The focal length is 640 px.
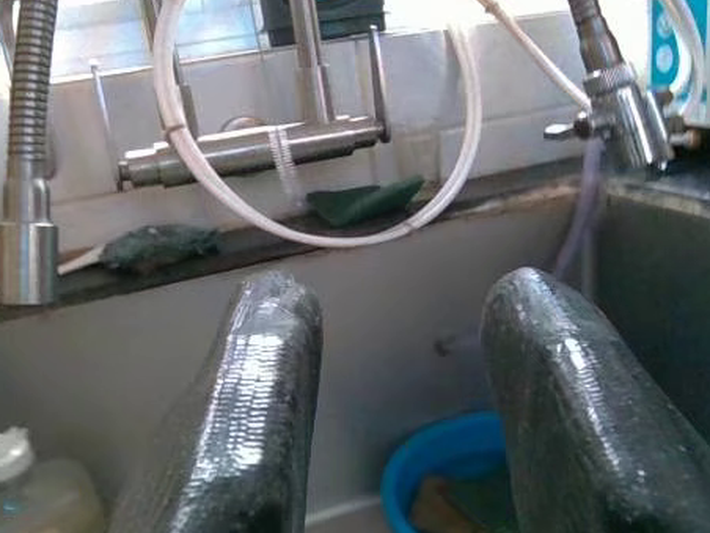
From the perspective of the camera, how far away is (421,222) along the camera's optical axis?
17.01 inches

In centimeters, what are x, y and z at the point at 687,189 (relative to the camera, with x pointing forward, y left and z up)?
(39.6, -21.4, 5.0)

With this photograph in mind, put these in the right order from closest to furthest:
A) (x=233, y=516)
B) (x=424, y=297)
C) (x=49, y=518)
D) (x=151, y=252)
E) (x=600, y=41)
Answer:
(x=233, y=516) < (x=600, y=41) < (x=49, y=518) < (x=151, y=252) < (x=424, y=297)

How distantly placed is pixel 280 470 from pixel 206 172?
1.134 ft

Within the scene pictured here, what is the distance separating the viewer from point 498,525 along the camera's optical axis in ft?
1.370

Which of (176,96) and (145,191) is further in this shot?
(145,191)

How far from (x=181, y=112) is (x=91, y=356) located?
16.4 cm

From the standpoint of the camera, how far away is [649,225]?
419 mm

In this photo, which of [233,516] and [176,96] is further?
[176,96]

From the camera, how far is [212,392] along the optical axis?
6.6 centimetres

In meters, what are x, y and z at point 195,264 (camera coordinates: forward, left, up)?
(0.411, 0.105, 0.001)

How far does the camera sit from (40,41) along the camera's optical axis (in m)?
0.249

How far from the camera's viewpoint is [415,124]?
468mm

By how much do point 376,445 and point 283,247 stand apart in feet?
0.569

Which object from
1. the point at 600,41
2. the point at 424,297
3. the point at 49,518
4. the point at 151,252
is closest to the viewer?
the point at 600,41

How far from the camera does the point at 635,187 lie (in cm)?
43.3

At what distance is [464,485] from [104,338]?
27.4 cm

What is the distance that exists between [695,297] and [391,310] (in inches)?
7.92

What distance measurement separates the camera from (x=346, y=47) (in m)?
0.448

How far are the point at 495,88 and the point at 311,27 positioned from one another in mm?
165

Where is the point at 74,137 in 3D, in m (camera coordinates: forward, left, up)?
(0.414, 0.187, 0.086)

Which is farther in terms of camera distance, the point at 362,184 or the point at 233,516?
the point at 362,184

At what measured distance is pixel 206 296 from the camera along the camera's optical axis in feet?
1.337
